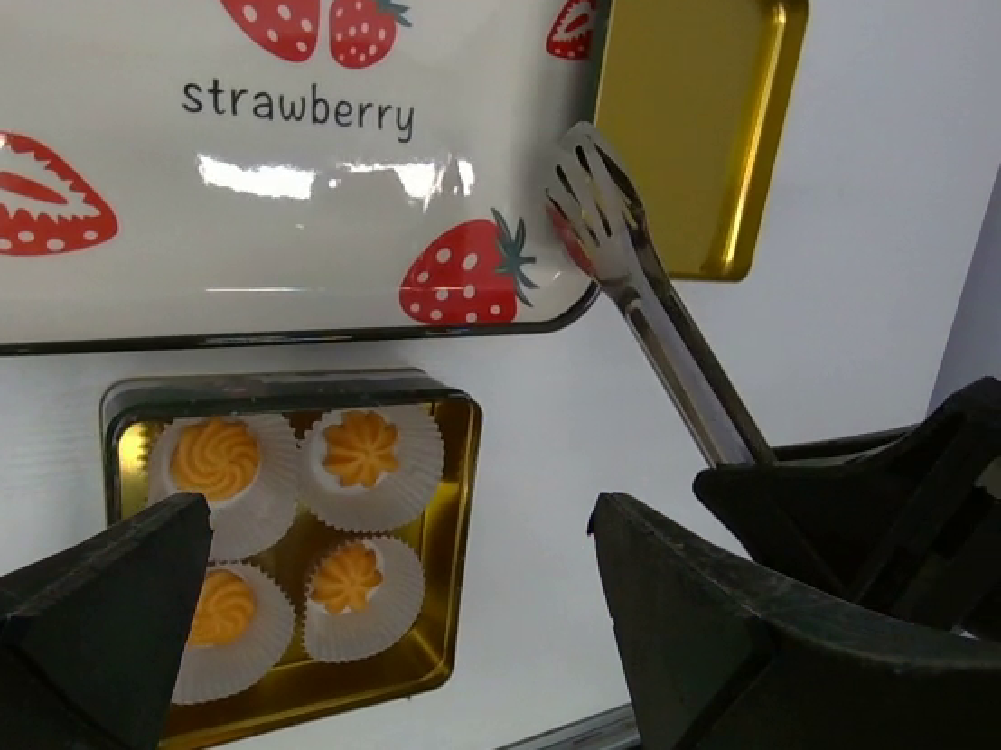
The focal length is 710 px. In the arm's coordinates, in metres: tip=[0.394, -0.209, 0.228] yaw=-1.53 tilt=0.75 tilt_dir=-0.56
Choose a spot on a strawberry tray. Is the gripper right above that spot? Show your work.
Strawberry tray: at (107, 165)
Spot straight below the gripper: (208, 351)
Offset right in the image ~ -0.033 m
Offset up in the image ~ 0.080 m
Image right, in the arm's axes = (cos(yaw), sin(yaw)) = (cos(-1.53), sin(-1.53)) = (0.041, -0.999)
Image up, in the arm's axes = (-sin(yaw), cos(yaw)) = (0.999, 0.041)
Move = offset right * image right + offset up * image up = -0.033 * (0.041, -0.999) + 0.080 * (0.999, 0.041) = (0.079, 0.036) m
New position = tip + move = (0.394, -0.209) + (0.079, 0.036) = (0.473, -0.173) m
Length of the move = sqrt(0.079**2 + 0.036**2) = 0.087 m
Lined up (within 0.02 m)? 0.087 >= 0.02, so no
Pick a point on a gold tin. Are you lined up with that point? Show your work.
Gold tin: at (701, 56)
Spot straight below the gripper: (208, 351)
Offset right in the image ~ 0.289 m
Offset up in the image ~ 0.145 m
Image right, in the arm's axes = (cos(yaw), sin(yaw)) = (cos(-1.53), sin(-1.53)) = (0.041, -0.999)
Image up, in the arm's axes = (-sin(yaw), cos(yaw)) = (0.999, 0.041)
Move = offset right * image right + offset up * image up = 0.289 * (0.041, -0.999) + 0.145 * (0.999, 0.041) = (0.157, -0.283) m
New position = tip + move = (0.394, -0.209) + (0.157, -0.283) = (0.551, -0.492) m
Length of the move = sqrt(0.157**2 + (-0.283)**2) = 0.324 m
Lined up (within 0.02 m)? 0.324 >= 0.02, so no
